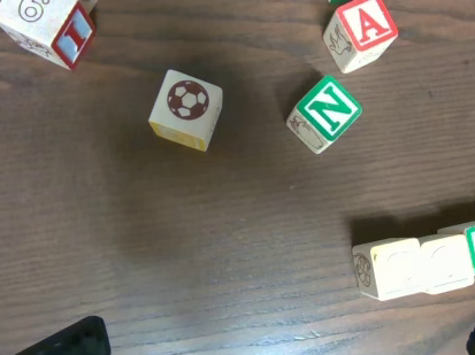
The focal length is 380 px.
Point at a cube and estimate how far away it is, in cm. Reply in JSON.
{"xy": [186, 109], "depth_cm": 19.3}
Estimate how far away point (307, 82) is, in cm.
23.9
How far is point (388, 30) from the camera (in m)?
0.217
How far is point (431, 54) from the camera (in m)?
0.256
